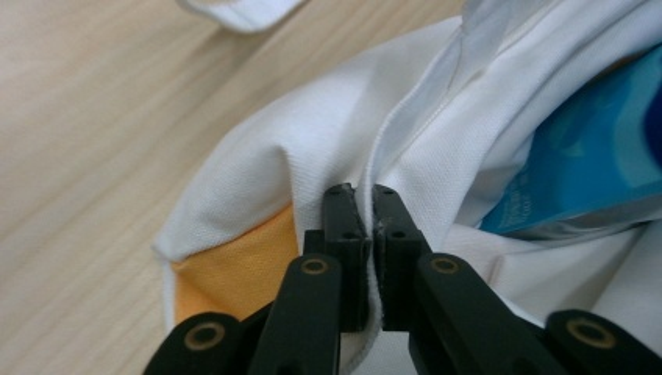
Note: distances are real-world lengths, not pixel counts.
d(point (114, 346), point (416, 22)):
23.2 centimetres
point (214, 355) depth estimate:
5.3 centimetres
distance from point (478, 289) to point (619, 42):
14.8 centimetres
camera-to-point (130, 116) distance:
15.7 centimetres
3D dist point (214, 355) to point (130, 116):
14.2 centimetres
